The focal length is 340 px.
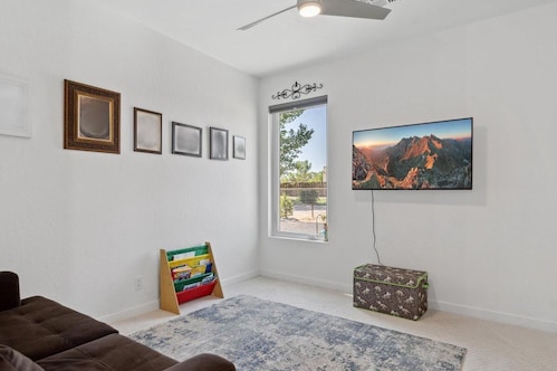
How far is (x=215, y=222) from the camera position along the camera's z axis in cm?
392

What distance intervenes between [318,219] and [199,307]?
177cm

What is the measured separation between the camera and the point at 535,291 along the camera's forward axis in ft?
9.67

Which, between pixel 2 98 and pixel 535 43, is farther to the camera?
pixel 535 43

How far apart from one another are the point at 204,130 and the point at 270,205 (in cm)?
139

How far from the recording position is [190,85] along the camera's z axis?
11.9 feet

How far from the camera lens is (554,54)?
291 cm

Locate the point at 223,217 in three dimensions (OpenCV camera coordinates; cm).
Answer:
(-66, 38, 404)

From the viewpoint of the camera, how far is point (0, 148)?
86.6 inches

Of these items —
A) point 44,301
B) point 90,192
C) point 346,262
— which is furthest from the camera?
point 346,262

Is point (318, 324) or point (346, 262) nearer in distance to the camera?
point (318, 324)

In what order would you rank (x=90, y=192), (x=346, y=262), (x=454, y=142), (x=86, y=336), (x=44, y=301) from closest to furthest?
(x=86, y=336) < (x=44, y=301) < (x=90, y=192) < (x=454, y=142) < (x=346, y=262)

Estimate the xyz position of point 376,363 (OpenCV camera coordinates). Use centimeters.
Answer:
(65, 118, 226)

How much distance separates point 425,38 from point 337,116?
1.14m

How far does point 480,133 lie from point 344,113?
137 cm

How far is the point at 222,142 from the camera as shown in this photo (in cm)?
402

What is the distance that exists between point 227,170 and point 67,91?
193cm

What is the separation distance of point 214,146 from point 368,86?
1841 millimetres

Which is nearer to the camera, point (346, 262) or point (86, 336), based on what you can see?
point (86, 336)

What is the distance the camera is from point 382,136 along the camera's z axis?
3616 millimetres

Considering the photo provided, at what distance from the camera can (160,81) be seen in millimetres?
3301

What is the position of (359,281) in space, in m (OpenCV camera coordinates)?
(0.79, 0.94, 3.35)

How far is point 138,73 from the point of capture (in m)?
3.10
